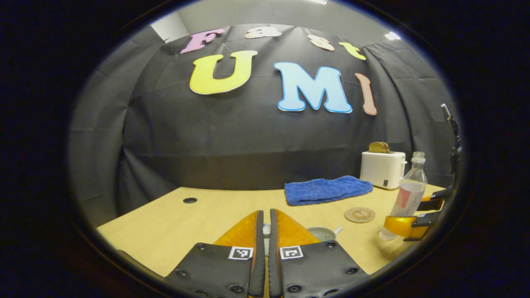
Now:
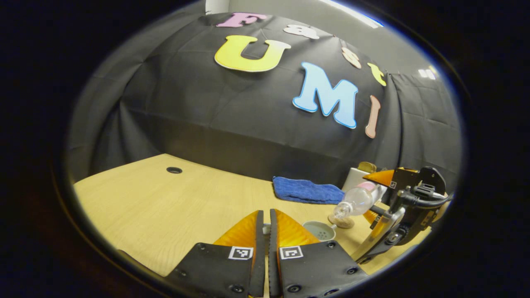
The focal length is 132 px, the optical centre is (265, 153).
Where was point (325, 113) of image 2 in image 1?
[315, 107]
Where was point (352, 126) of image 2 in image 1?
[348, 109]
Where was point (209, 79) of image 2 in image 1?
[193, 109]
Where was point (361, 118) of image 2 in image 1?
[355, 99]
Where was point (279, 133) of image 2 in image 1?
[276, 141]
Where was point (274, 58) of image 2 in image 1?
[245, 69]
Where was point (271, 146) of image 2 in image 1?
[273, 156]
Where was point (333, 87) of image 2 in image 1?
[313, 78]
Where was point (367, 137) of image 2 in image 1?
[368, 115]
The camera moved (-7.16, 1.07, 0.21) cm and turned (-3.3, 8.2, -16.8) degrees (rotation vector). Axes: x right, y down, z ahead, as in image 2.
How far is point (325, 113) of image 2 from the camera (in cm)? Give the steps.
Match in image 1: (315, 107)
Lens distortion: too large to triangulate
Depth ≈ 56.1 cm
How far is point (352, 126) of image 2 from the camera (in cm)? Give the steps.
Match in image 1: (348, 109)
Lens distortion: too large to triangulate
Depth ≈ 59.7 cm
